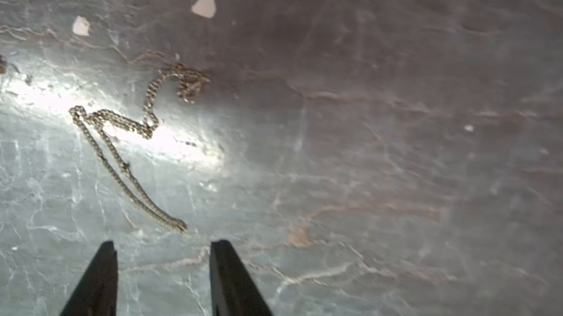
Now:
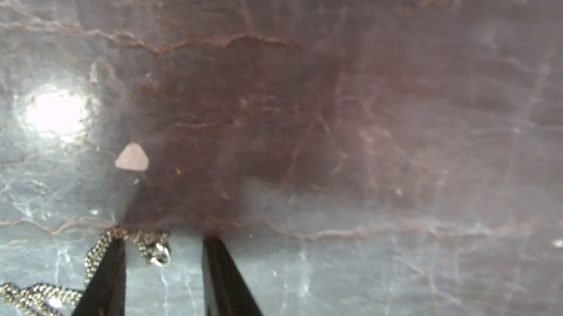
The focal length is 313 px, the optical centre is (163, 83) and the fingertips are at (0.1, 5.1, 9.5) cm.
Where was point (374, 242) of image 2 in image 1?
[352, 108]
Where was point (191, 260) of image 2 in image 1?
[224, 104]
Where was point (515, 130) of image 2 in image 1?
[449, 30]
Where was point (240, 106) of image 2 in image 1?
out of view
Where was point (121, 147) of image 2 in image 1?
out of view
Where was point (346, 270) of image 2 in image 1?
[330, 130]
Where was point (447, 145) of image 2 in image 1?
[408, 34]
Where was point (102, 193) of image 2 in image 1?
[175, 32]
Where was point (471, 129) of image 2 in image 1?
[424, 23]
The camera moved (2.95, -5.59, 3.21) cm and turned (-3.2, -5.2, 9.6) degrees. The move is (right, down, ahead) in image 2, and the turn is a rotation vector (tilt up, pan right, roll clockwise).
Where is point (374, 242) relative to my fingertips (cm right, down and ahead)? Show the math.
Same point in image 1: (352, 108)
Lens distortion: small
Corrected for the turn = (352, 108) rotated by (3.2, 5.2, -9.6) degrees = (393, 55)
Shift in y = 55 - 242 = -187 px
Pixels from centre = 55 - 83 = -28 px
Depth = (focal length * move down - pixels from centre * move ahead) / shift = (313 * (-5.59) - (-28) * 3.21) / (-187) = (-1749.67 - (-89.88)) / (-187) = -1659.79 / (-187) = 8.9 cm
Right of the camera ~ 6.0 cm
Down from the camera ~ 4.2 cm
Offset = (right, down, depth) - fingertips = (6.0, 4.2, 8.9) - (0.1, 5.1, 9.5) = (5.9, -0.9, -0.6) cm
Between the fingers? no
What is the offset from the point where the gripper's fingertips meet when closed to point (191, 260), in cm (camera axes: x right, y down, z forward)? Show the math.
Same point in image 1: (224, 104)
Lens distortion: small
Corrected for the turn = (224, 104) rotated by (3.2, 5.2, -9.6) degrees = (255, 74)
Shift in y = 74 - 260 = -186 px
Pixels from centre = 74 - 83 = -9 px
Depth = (focal length * move down - pixels from centre * move ahead) / shift = (313 * (-5.59) - (-9) * 3.21) / (-186) = (-1749.67 - (-28.89)) / (-186) = -1720.78 / (-186) = 9.3 cm
Right of the camera ~ 0.8 cm
Down from the camera ~ 4.9 cm
Offset = (right, down, depth) - fingertips = (0.8, 4.9, 9.3) - (0.1, 5.1, 9.5) = (0.7, -0.2, -0.2) cm
Between the fingers? yes
